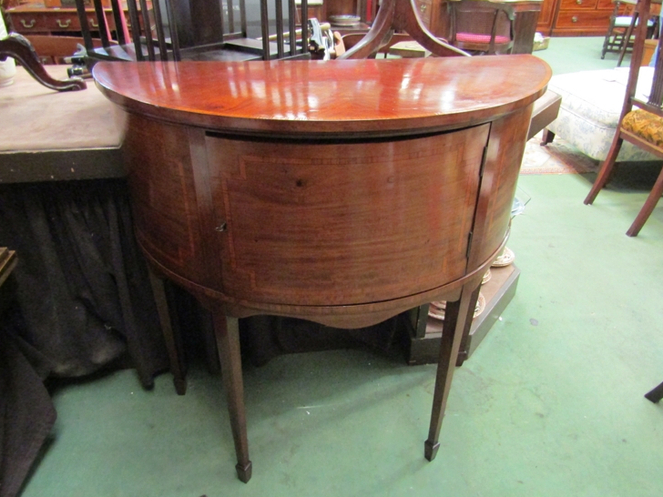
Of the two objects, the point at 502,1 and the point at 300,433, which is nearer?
the point at 300,433

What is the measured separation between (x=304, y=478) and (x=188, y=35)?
1099mm

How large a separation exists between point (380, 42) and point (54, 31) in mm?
2886

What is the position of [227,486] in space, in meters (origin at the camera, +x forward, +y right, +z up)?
(1.07, -0.24, -0.54)

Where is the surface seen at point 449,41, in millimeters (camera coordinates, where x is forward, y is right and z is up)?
(4476, 1120, 1968)

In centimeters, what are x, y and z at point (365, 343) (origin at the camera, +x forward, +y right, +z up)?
(146, 11, -29)

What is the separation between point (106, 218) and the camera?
3.63 feet

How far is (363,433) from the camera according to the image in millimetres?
1204

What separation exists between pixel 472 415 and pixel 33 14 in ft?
11.4

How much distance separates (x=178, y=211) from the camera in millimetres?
759

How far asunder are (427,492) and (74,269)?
0.99 meters

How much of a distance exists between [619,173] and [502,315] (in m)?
1.57

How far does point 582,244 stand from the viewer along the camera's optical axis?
2.00 metres

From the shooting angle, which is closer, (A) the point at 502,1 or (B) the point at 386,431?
(B) the point at 386,431

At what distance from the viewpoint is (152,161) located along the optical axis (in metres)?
0.75

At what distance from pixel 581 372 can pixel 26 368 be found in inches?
58.5

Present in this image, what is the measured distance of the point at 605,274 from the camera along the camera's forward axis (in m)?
1.81

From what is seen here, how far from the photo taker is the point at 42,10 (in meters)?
2.97

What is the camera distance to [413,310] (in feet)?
4.39

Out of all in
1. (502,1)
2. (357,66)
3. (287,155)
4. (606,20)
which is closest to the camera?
(287,155)

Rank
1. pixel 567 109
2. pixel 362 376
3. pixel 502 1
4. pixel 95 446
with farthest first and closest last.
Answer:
pixel 502 1, pixel 567 109, pixel 362 376, pixel 95 446

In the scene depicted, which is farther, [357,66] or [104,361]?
[104,361]

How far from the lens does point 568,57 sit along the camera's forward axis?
524 cm
